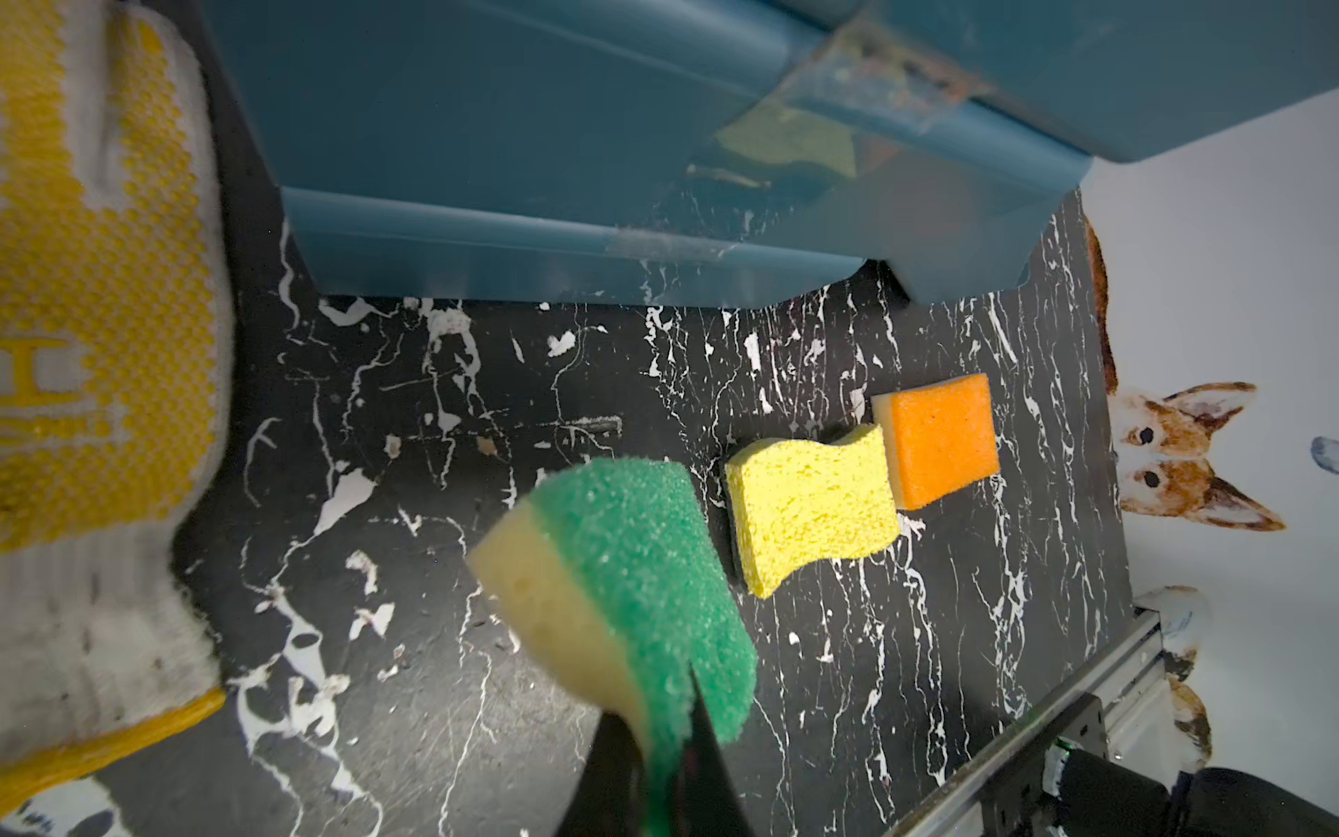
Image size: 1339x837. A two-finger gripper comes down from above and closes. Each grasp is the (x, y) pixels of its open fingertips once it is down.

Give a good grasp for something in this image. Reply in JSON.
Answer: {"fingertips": [[793, 420], [813, 577]]}

